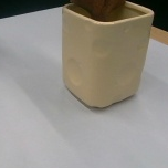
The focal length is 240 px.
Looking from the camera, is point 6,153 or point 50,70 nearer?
point 6,153

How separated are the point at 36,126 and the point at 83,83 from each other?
72 millimetres

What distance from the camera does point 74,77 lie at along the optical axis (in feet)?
0.96

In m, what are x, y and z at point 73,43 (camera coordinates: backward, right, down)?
(-0.271, -0.012, -0.045)

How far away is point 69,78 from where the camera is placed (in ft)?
1.00

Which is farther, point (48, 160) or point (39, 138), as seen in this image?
point (39, 138)

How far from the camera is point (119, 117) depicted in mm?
286

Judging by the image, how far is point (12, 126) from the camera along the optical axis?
0.868 ft

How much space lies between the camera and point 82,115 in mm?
285

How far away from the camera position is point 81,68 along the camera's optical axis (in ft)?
0.89

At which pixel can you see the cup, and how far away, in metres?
[105,53], 0.247 metres

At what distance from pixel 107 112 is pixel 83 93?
0.122 ft

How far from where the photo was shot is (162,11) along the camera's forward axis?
1.50 m

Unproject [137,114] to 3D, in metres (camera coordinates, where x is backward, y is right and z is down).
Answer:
(-0.293, 0.063, 0.036)

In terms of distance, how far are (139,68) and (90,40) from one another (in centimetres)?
7.8

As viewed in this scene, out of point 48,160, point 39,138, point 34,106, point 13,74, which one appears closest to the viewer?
point 48,160

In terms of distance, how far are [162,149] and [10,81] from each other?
0.717 ft

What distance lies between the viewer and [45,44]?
0.44 metres
